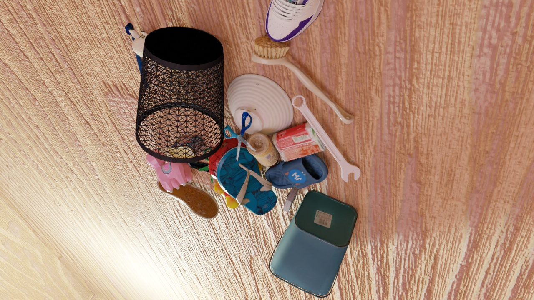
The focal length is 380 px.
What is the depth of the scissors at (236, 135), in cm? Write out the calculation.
Opposite edges: (245, 111), (236, 160)
Actual size parallel to the image plane ≈ 11.6 cm
Size in pixels = √((245 − 236)² + (160 − 111)²) = 50 px
Depth = focal length × actual size / size in pixels = 380 × 11.6 / 50 = 88.2 cm
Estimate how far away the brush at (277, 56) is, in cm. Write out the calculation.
Opposite edges: (253, 49), (354, 117)
Actual size parallel to the image plane ≈ 25.5 cm
Size in pixels = √((354 − 253)² + (117 − 49)²) = 122 px
Depth = focal length × actual size / size in pixels = 380 × 25.5 / 122 = 79.4 cm
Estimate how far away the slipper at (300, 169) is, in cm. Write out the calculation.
Opposite edges: (268, 180), (327, 166)
Actual size parallel to the image plane ≈ 16.1 cm
Size in pixels = √((327 − 268)² + (180 − 166)²) = 61 px
Depth = focal length × actual size / size in pixels = 380 × 16.1 / 61 = 100.3 cm
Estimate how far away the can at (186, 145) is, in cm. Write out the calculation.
Opposite edges: (167, 150), (204, 143)
Actual size parallel to the image plane ≈ 11.2 cm
Size in pixels = √((204 − 167)² + (150 − 143)²) = 38 px
Depth = focal length × actual size / size in pixels = 380 × 11.2 / 38 = 112.0 cm
